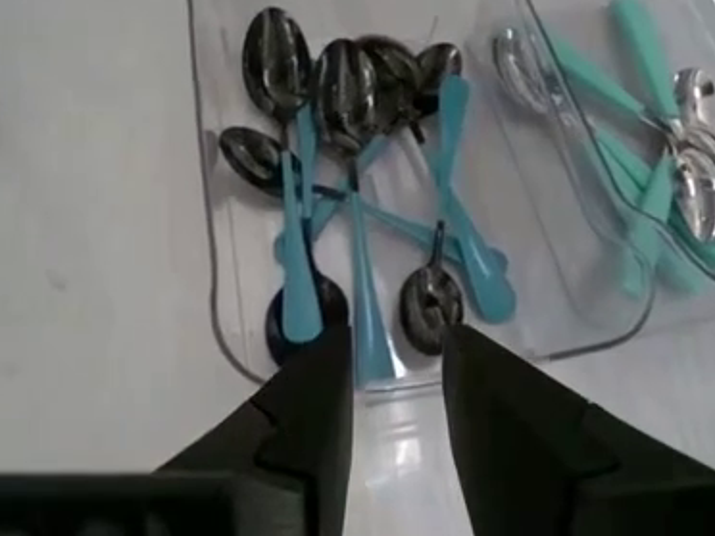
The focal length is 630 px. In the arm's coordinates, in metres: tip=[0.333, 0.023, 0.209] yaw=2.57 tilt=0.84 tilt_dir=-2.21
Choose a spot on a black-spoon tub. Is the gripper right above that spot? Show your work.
Black-spoon tub: pixel (223, 308)
Going straight down, the gripper lands at: (324, 489)
Gap right in the picture: about -0.055 m
Gap up in the picture: about 0.089 m
Picture right, in the arm's axes = (cos(yaw), sin(yaw)) = (cos(2.57), sin(2.57)) = (-0.841, 0.541)
Picture up, in the arm's axes = (-sin(yaw), cos(yaw)) = (-0.541, -0.841)
Move = gap right * picture right + gap up * picture up = -0.055 * (-0.841, 0.541) + 0.089 * (-0.541, -0.841) = (-0.002, -0.105) m
Target = tip + move = (0.333, 0.023) + (-0.002, -0.105) = (0.331, -0.082) m
Distance to move = sqrt((-0.002)^2 + (-0.105)^2) = 0.105 m
Lined up (within 0.02 m)? 0.105 >= 0.02, so no
